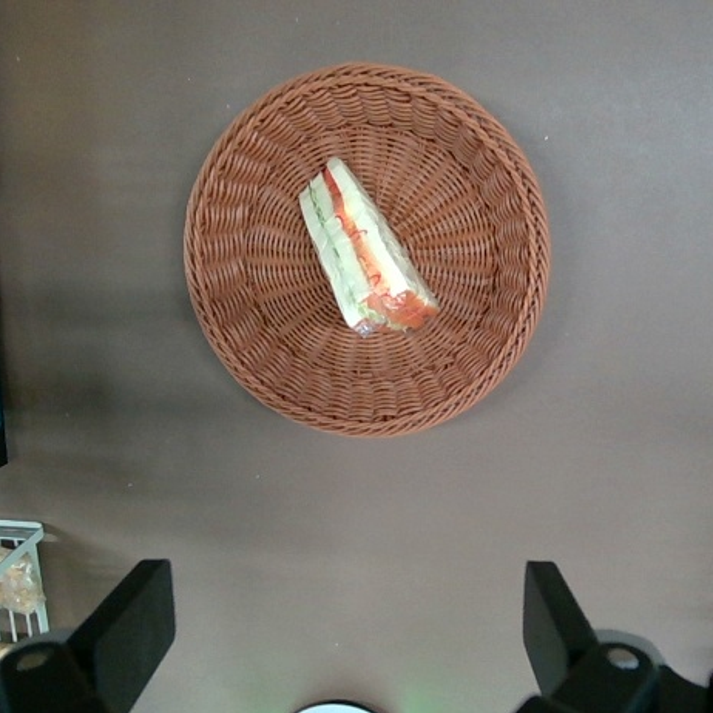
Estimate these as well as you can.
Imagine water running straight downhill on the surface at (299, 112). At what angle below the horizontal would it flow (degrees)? Approximately 57°
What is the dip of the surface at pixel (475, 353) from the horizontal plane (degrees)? Approximately 53°
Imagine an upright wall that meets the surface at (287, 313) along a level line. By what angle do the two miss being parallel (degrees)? Approximately 88°
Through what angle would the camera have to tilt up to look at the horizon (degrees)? Approximately 73°
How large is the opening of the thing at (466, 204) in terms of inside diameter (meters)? Approximately 0.274 m
